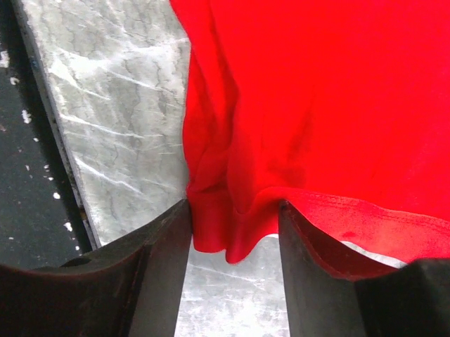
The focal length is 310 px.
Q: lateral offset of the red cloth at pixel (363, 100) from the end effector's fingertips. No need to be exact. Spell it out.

five centimetres right

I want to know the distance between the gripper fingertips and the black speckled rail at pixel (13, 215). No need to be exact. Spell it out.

eleven centimetres

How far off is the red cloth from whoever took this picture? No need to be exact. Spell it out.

twelve centimetres

